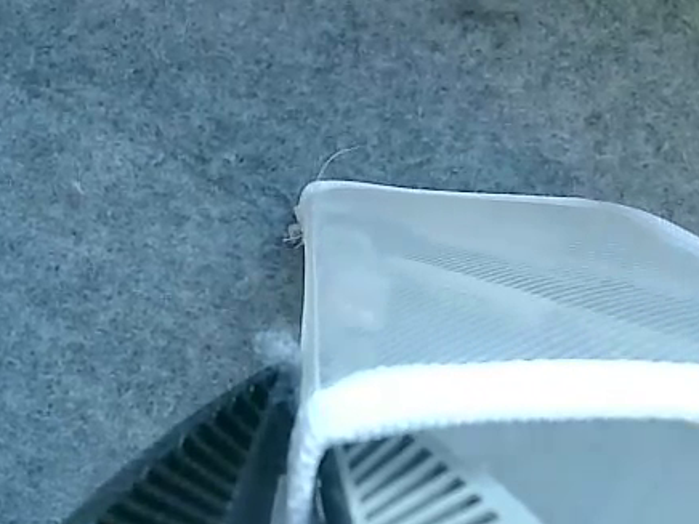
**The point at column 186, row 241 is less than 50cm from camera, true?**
yep

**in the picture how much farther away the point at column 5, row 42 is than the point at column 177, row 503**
19.4cm

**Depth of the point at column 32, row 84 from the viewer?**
29.0cm

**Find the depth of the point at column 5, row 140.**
28.6cm

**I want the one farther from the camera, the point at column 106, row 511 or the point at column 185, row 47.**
the point at column 185, row 47

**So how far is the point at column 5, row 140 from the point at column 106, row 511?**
23.3cm

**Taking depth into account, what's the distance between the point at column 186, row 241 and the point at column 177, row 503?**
19.6cm

